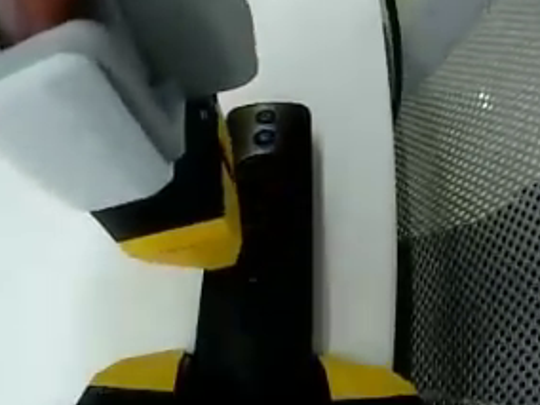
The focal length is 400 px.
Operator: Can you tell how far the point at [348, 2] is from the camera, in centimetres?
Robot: about 22.5 cm
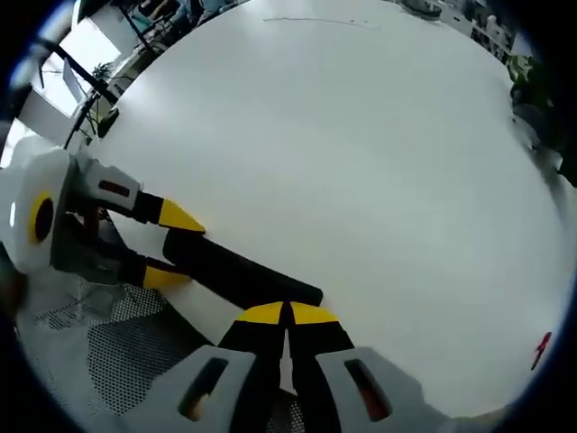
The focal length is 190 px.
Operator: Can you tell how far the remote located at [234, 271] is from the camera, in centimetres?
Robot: about 14.4 cm
